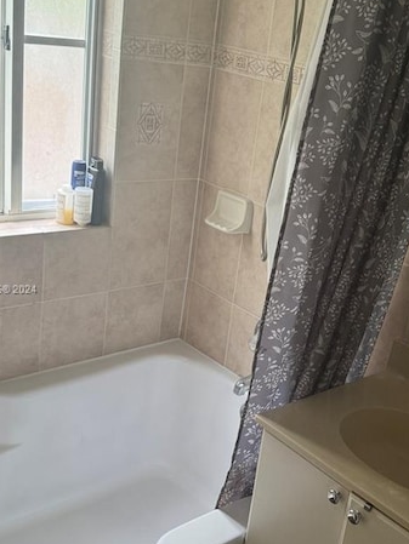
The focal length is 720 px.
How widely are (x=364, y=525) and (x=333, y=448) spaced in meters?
0.19

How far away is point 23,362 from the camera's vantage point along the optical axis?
2.49m

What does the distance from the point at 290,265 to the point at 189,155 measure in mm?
1055

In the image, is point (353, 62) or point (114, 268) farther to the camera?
point (114, 268)

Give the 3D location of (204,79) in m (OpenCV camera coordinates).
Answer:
(0.00, -0.68, 2.57)

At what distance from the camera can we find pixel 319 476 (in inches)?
62.9

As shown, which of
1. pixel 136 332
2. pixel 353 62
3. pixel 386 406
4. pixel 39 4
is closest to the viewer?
pixel 353 62

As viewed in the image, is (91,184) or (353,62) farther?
(91,184)

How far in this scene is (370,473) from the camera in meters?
1.55

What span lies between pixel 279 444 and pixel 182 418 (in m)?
1.09

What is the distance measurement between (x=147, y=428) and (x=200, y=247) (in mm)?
714

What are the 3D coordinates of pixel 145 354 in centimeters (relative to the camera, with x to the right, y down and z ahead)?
(-22, 31, 274)

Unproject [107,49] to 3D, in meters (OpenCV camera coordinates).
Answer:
(-0.31, -0.73, 2.40)

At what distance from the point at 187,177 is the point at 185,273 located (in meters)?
0.38

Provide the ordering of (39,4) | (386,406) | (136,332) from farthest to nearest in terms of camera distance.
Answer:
(136,332) > (39,4) > (386,406)

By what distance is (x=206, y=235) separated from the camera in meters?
2.72

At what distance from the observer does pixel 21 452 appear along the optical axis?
2425 mm

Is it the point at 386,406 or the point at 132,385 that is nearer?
the point at 386,406

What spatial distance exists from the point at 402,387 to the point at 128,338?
1169 millimetres

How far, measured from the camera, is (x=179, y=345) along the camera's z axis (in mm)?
2831

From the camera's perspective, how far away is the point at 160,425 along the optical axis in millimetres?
2737

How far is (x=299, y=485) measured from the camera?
1.65 m

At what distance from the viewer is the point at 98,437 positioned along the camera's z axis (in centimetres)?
260
